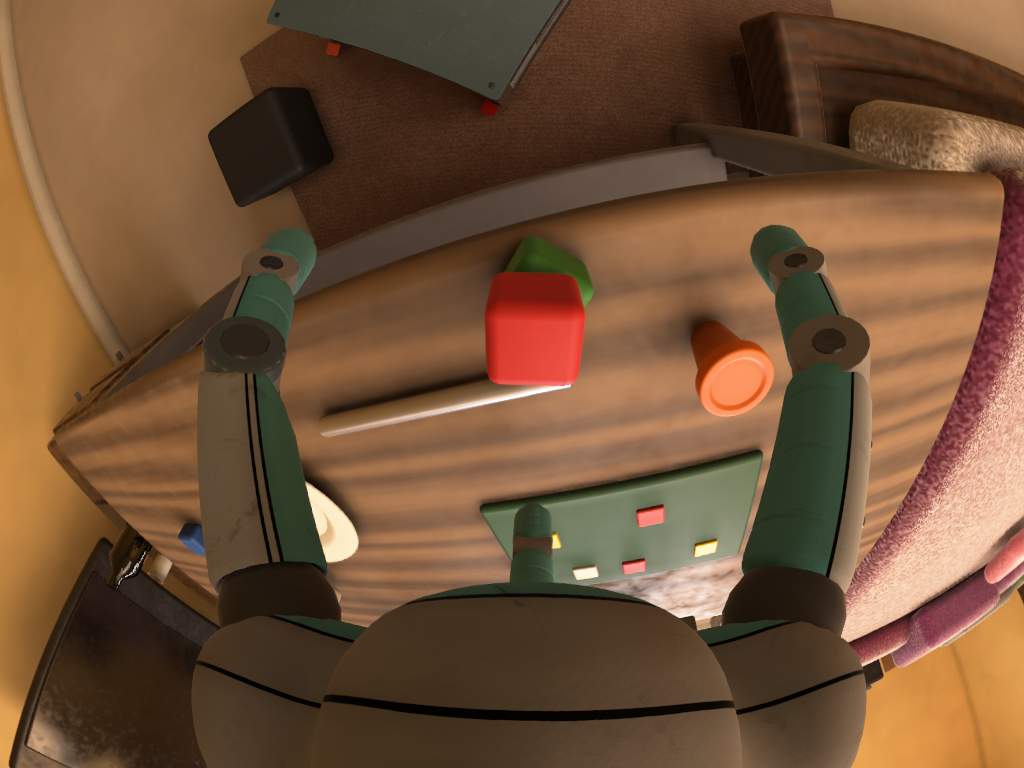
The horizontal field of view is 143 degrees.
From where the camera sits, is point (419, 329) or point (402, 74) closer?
point (419, 329)

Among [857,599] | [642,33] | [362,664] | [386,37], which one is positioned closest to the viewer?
[362,664]

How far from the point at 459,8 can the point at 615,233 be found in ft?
1.856

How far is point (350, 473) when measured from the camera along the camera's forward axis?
32.3 centimetres

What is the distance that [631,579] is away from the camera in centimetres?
41.8

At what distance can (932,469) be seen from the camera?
1.370ft

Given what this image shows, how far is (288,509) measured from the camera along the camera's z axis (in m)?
0.063

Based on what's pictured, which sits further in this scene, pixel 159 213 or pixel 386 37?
pixel 159 213

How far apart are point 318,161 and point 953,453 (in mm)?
1357

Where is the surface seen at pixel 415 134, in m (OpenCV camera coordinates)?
(-0.223, -0.576, 0.805)

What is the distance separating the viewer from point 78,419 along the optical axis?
0.337 m

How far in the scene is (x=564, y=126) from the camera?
0.786m

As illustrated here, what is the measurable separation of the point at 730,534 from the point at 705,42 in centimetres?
98.8

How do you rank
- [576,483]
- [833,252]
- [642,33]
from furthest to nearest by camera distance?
[642,33] → [576,483] → [833,252]

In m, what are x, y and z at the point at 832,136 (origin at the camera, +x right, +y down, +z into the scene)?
(0.571, -0.441, 0.474)

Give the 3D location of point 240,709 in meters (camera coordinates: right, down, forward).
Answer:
(-0.034, 0.041, 0.031)

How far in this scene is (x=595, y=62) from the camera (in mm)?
689

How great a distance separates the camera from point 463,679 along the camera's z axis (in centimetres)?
2.3

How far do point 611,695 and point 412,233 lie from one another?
81.8 centimetres

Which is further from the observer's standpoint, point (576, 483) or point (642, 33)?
point (642, 33)

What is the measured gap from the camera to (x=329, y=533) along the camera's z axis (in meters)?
0.372

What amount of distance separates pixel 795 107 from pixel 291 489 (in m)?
0.768

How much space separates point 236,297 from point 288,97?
2.967 feet
